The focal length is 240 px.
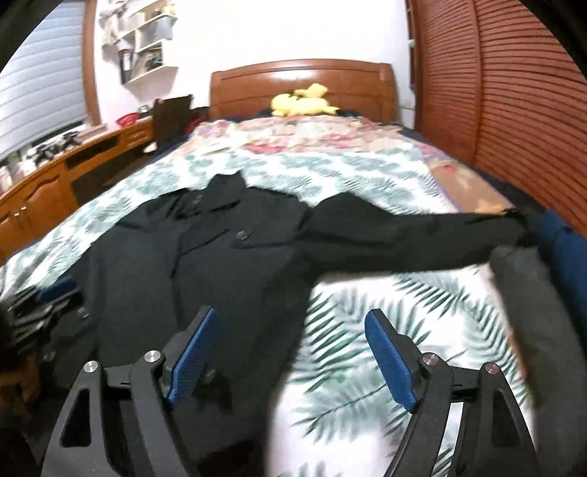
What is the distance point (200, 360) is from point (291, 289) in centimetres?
17.8

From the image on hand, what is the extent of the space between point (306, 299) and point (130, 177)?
101.2 cm

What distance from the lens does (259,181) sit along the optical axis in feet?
1.934

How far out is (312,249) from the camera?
0.944ft

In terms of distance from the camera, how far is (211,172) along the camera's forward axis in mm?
697

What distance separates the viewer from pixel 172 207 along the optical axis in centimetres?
45.8

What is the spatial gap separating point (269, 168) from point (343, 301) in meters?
0.524

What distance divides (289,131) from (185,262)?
1171 mm

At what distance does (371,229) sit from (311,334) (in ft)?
0.547

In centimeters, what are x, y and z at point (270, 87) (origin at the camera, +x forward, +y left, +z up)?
(151.7, 17.0, 114.5)

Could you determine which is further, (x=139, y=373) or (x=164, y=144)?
(x=164, y=144)

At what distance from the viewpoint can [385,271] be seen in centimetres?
28.8

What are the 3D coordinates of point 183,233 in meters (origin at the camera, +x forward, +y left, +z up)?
(0.389, 0.197, 0.010)

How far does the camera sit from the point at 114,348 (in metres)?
0.184

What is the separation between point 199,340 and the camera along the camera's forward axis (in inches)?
3.26

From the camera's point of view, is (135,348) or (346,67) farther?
(346,67)

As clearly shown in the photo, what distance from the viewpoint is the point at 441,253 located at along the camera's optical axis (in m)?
0.286

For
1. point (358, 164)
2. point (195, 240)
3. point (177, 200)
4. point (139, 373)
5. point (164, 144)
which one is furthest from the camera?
point (164, 144)

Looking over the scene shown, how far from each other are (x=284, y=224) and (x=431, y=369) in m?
0.314

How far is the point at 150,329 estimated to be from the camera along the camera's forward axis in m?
0.212

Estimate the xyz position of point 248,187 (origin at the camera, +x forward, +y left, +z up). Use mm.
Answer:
(467, 91, 104)

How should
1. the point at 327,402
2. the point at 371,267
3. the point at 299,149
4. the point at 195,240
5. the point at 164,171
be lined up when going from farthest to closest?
the point at 299,149
the point at 164,171
the point at 195,240
the point at 371,267
the point at 327,402

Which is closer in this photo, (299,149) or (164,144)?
(299,149)
